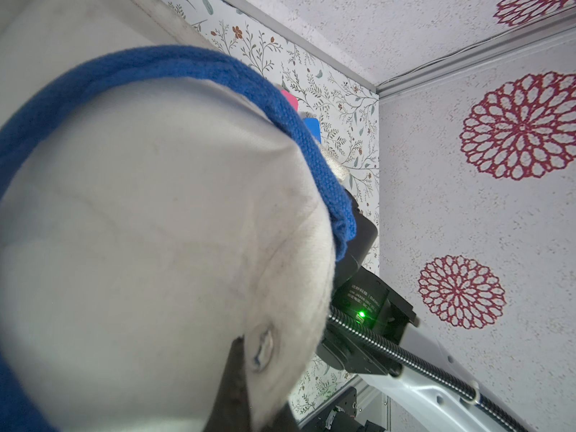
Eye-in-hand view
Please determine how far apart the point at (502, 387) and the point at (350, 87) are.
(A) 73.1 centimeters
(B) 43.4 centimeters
(A)
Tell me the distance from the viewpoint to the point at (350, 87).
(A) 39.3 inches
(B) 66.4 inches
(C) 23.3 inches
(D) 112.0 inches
(C)
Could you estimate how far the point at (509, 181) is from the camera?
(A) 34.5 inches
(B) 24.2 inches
(B)
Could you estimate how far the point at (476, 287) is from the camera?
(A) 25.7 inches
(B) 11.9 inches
(A)
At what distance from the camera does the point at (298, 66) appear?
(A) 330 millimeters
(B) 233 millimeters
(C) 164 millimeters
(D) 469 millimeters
(D)
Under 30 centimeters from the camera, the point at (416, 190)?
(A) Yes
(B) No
(B)
